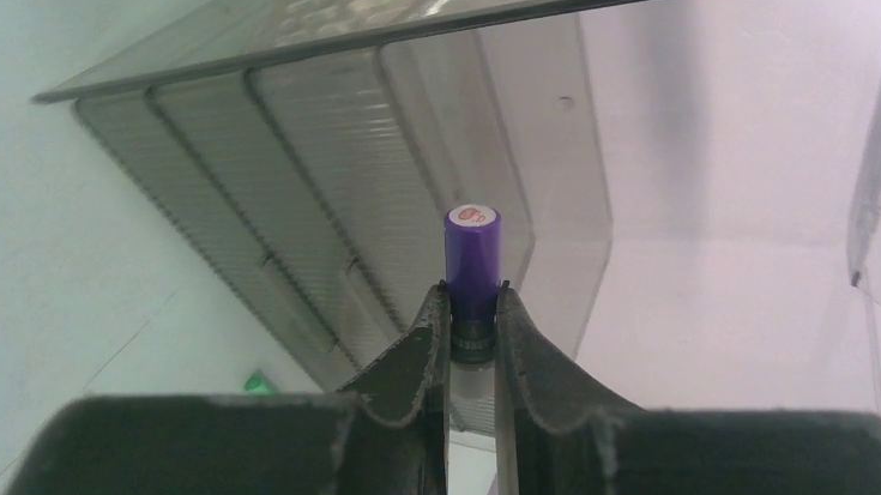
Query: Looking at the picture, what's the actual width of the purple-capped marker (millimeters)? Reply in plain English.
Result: Something like 14 mm.
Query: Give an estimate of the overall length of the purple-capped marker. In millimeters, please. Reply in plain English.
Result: Around 43 mm long.
